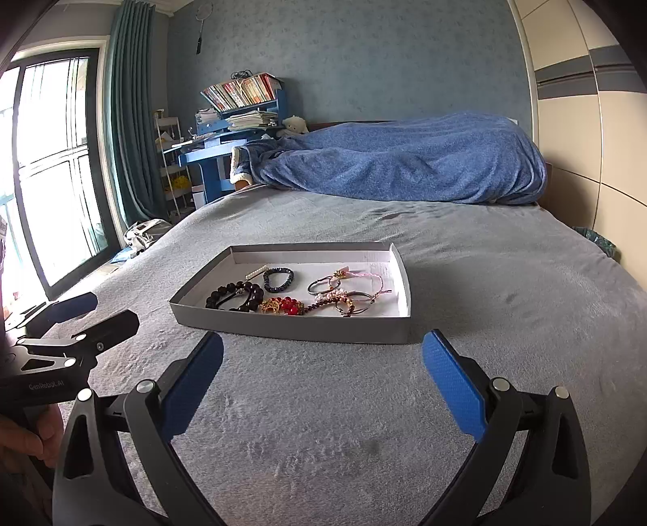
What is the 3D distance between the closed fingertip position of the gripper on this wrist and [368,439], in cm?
10.5

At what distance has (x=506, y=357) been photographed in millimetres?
196

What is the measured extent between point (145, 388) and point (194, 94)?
2.490 meters

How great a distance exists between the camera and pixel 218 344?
104 mm

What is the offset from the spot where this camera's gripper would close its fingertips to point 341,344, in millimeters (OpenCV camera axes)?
(21, 46, 123)

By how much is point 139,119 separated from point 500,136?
95.50 inches

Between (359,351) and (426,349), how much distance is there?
0.142 m

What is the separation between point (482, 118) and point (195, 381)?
133.1 cm

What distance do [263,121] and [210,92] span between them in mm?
781

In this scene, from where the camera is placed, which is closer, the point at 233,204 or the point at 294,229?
the point at 294,229

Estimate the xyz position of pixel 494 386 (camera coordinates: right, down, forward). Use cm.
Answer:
(5.8, 4.1, 6.1)

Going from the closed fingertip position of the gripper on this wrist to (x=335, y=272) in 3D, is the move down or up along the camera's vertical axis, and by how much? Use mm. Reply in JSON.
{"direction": "up", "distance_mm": 27}

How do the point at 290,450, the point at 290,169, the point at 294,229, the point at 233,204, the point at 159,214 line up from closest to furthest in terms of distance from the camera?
the point at 290,450
the point at 294,229
the point at 233,204
the point at 290,169
the point at 159,214

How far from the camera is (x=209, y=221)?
0.695 meters

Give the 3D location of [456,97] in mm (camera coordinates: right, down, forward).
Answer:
(944, -1162, 1239)

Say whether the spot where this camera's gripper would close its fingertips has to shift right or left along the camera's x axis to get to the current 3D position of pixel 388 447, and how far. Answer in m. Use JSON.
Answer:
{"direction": "right", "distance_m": 0.050}

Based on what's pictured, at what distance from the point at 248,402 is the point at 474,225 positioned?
623 millimetres

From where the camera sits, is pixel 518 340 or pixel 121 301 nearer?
pixel 518 340

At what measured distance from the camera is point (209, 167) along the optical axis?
1.804 meters

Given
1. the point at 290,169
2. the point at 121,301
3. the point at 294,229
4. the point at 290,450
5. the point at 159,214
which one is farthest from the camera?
the point at 159,214

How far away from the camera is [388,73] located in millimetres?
1297

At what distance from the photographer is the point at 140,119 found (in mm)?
1389

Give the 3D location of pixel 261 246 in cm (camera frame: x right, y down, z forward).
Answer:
(-10.5, -3.4, 43.1)

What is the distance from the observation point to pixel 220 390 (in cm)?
20.2

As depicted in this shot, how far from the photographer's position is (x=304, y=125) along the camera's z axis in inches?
61.05

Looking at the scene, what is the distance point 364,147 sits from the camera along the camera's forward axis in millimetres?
1060

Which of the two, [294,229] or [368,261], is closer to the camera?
[368,261]
